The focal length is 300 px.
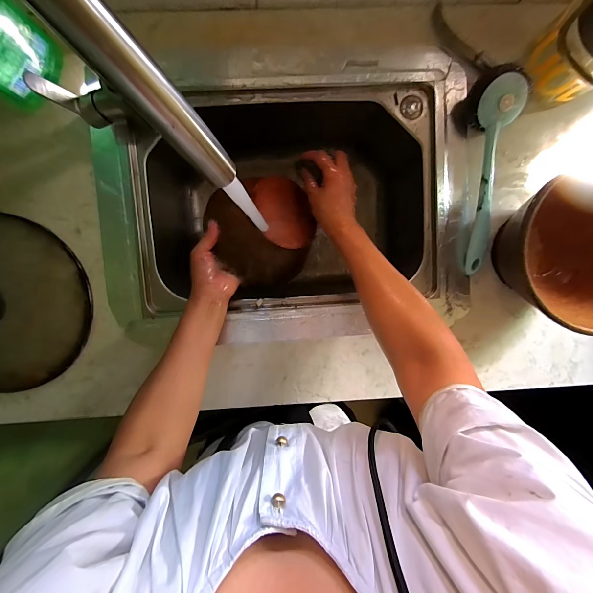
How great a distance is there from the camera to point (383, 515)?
0.205 meters

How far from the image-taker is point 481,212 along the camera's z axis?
43.9 centimetres

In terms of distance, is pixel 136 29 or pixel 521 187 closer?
pixel 136 29

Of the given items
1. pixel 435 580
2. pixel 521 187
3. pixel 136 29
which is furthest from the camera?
pixel 521 187

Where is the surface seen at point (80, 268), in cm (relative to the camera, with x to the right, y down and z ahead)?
(-31.6, -4.1, 44.2)

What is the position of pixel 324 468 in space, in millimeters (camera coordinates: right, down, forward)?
(23, 146, 255)

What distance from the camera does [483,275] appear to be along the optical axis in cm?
46.6

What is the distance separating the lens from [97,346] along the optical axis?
45.7 centimetres

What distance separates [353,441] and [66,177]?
51.6 cm

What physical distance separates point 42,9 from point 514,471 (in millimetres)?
328

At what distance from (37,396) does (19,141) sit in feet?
1.223

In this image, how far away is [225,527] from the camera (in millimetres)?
212

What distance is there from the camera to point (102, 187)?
437 mm

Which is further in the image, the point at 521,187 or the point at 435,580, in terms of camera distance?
the point at 521,187

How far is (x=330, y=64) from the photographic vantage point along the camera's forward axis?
42.9 centimetres

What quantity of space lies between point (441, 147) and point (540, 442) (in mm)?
406

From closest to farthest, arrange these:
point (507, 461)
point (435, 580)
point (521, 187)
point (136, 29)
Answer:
point (435, 580) → point (507, 461) → point (136, 29) → point (521, 187)

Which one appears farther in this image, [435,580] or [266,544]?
[266,544]

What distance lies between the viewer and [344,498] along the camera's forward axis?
9.10 inches

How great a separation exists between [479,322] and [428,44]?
422mm

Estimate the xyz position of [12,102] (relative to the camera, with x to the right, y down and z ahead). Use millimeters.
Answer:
(-390, -267, 414)

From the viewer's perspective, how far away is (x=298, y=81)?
0.433 meters

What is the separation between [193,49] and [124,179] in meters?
0.206
